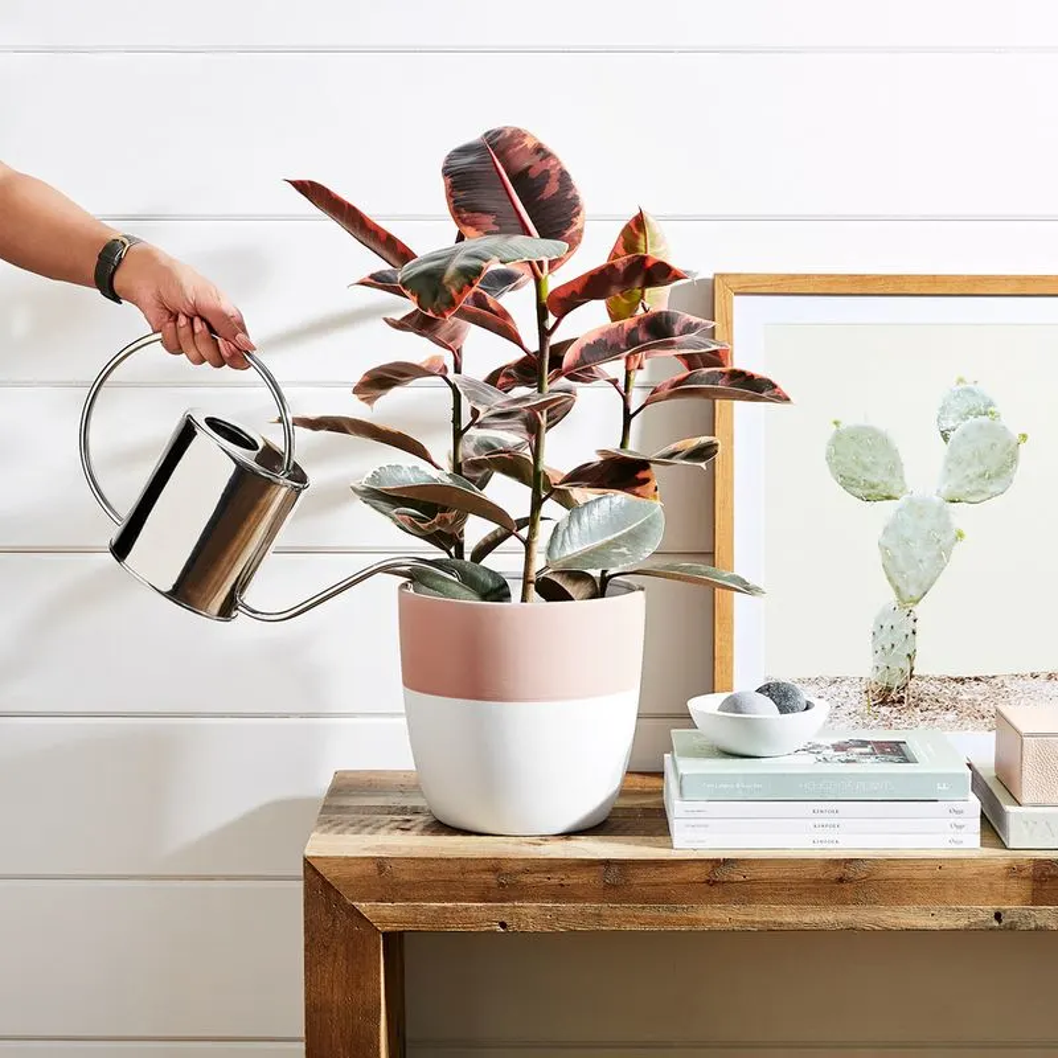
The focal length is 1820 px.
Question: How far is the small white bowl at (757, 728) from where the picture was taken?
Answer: Maybe 168 cm.

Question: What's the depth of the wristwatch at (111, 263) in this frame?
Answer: The camera is 177 cm from the wristwatch at (111, 263).

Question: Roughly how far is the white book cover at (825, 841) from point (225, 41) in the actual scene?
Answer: Close to 101 cm.

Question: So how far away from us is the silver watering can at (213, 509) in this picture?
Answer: I'd say 161 cm.

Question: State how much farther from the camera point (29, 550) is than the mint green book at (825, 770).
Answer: Estimated 26 cm.

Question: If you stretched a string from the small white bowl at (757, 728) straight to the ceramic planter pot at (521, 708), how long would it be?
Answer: It comes to 22 cm.

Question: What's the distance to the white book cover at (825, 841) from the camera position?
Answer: 165 cm.

